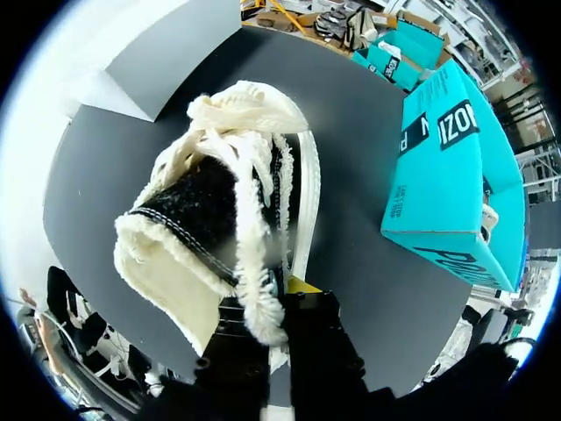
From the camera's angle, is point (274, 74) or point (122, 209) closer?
point (122, 209)

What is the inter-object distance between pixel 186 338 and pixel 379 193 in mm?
357

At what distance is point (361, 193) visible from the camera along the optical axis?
9.27 inches

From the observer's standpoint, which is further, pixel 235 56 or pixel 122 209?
pixel 235 56

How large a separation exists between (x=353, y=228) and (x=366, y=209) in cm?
3.4

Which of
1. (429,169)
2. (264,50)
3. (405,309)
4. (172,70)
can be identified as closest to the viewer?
(429,169)

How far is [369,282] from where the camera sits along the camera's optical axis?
0.740 ft

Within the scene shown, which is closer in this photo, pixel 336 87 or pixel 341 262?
pixel 341 262

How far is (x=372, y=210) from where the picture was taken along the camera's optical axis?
0.235 metres

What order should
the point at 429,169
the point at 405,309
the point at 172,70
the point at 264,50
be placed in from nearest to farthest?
1. the point at 429,169
2. the point at 172,70
3. the point at 405,309
4. the point at 264,50

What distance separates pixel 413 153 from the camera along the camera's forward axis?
0.202m

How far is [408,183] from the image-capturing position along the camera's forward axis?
0.199m

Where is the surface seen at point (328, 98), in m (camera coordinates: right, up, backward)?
(0.074, 0.173, -0.246)

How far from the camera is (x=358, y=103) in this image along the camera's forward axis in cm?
25.0

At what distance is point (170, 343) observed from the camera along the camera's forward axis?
193 millimetres

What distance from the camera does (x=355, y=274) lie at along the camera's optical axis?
8.86 inches

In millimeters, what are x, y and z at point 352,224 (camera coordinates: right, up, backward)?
(94, -21, -231)

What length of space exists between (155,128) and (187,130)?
6.4cm

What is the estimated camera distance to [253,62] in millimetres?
244

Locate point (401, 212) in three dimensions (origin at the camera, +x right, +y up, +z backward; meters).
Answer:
(0.150, -0.005, -0.195)

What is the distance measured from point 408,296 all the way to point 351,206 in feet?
0.634

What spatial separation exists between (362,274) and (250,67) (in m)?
0.368

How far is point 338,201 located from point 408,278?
0.181 metres
